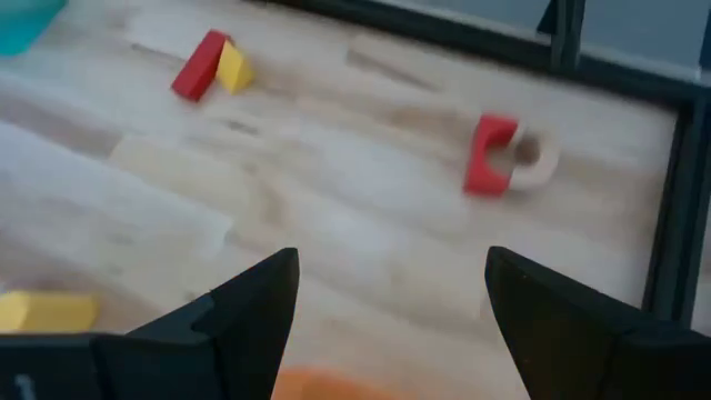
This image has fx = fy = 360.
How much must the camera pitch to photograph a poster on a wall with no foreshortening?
approximately 70°
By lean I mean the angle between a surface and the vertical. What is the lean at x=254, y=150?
approximately 90°
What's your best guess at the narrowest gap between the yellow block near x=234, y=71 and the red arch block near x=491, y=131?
approximately 21.7 cm
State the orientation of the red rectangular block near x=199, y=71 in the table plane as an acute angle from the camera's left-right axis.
approximately 65°
